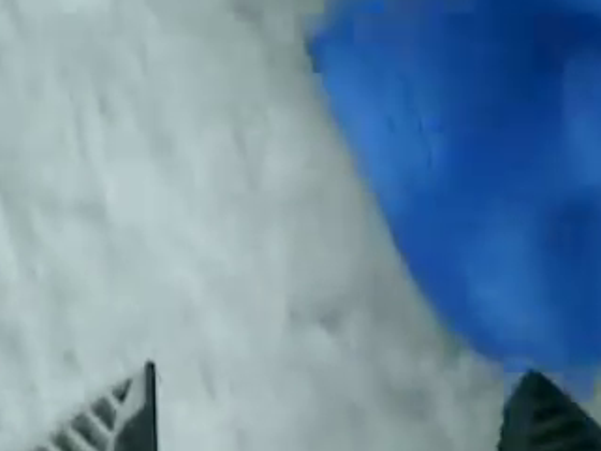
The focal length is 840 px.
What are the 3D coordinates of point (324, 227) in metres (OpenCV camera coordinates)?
(0.006, 0.001, 0.223)

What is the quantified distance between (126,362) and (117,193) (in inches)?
1.83

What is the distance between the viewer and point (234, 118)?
8.54 inches

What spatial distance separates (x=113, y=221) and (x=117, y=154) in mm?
18

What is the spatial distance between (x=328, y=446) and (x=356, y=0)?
0.118 metres

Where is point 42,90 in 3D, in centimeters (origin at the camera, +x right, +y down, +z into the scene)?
(-6.6, -3.4, 21.3)

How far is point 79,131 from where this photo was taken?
21.5cm

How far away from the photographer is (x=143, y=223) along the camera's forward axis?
22.0 cm

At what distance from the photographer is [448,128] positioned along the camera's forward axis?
20.5 centimetres

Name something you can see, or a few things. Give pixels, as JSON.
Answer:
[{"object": "blue shirt", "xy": [571, 161]}]

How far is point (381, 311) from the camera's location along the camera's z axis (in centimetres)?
22.8

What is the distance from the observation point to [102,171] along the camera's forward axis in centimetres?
21.7

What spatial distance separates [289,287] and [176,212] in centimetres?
3.6

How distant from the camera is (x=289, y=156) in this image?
21.9cm

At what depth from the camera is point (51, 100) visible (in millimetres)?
213
